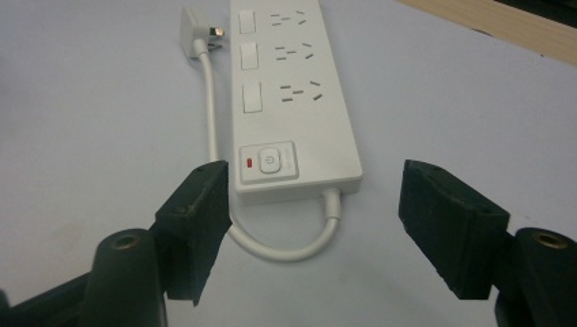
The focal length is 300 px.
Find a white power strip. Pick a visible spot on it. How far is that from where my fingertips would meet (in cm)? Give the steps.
Where the fingertips would meet: pixel (311, 180), depth ≈ 11.2 cm
White power strip: pixel (295, 160), depth ≈ 19.7 cm
Forward = object depth - fingertip depth = 19.7 - 11.2 = 8.5 cm
Right of the fingertips ≈ -0.4 cm
Down from the fingertips ≈ -0.9 cm
Straight-line distance = sqrt(forward^2 + right^2 + down^2) = sqrt(8.5^2 + (-0.4)^2 + (-0.9)^2) = 8.6 cm
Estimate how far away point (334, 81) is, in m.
0.23
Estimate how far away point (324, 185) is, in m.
0.20
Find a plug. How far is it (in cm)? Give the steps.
Location: (199, 34)
Edges: (180, 31), (222, 35)
Size in pixels = sqrt((222 - 180)^2 + (35 - 31)^2) = 42 px
Physical size ≈ 3.9 cm
Depth = focal length * physical size / size in pixels = 300 * 3.9 / 42 = 27.9 cm
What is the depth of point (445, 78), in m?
0.26
